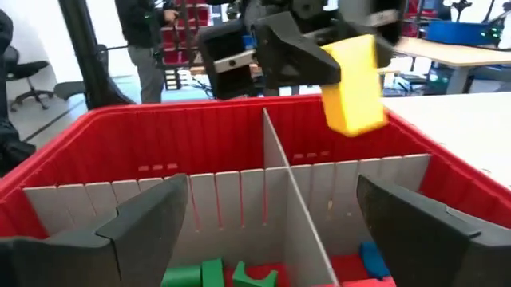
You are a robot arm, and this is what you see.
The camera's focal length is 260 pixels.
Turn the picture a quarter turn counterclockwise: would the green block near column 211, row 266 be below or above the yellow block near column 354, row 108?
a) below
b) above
a
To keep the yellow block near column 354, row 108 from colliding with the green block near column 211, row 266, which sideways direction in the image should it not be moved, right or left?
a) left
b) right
a
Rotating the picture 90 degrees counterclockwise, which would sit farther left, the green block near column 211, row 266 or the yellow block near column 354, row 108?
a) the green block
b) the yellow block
b
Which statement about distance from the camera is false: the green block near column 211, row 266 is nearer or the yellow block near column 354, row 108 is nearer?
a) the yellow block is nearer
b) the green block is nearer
b
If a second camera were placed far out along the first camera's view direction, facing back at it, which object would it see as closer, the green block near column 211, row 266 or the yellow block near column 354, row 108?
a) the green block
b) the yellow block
a
